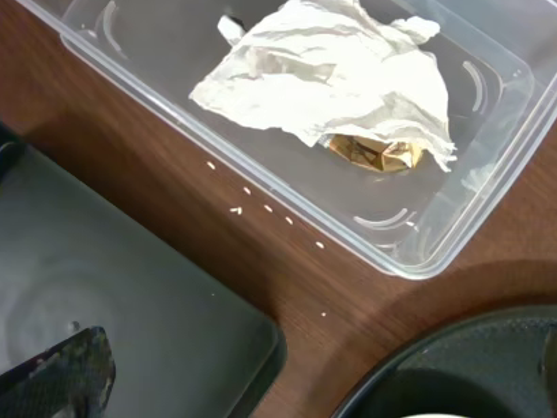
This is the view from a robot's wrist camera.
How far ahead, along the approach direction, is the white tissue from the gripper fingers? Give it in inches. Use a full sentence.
In the gripper's forward direction, the gap from the tips to the white tissue measures 8.9 inches.
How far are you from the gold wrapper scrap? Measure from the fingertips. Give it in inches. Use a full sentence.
The distance separating the gold wrapper scrap from the fingertips is 8.5 inches.
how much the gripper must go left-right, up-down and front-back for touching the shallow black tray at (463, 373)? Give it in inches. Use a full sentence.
Using the gripper's own axes, the move from the fingertips to the shallow black tray at (463, 373) is 3.7 inches right, 7.1 inches down and 6.0 inches forward.
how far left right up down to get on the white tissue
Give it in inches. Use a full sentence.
Lining up the fingers on the white tissue means moving them 0.2 inches left and 0.5 inches up.
